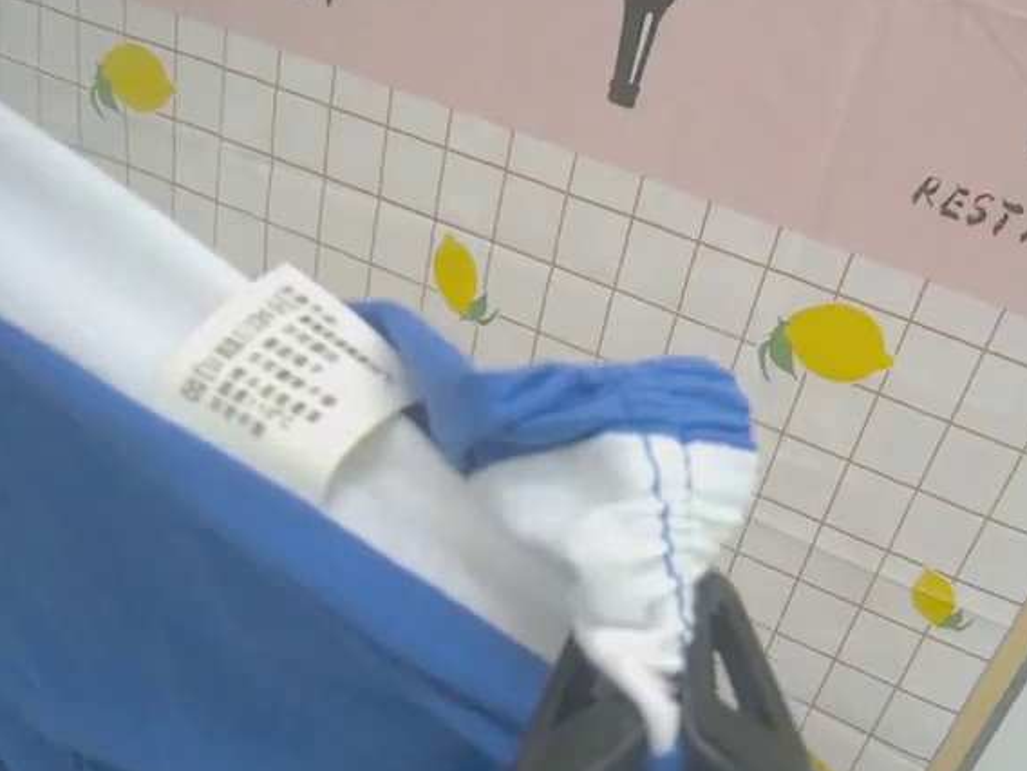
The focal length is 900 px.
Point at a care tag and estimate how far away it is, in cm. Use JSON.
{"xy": [284, 375], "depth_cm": 11.8}
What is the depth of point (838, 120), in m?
0.544
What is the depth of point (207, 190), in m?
0.725
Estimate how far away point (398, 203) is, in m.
0.668
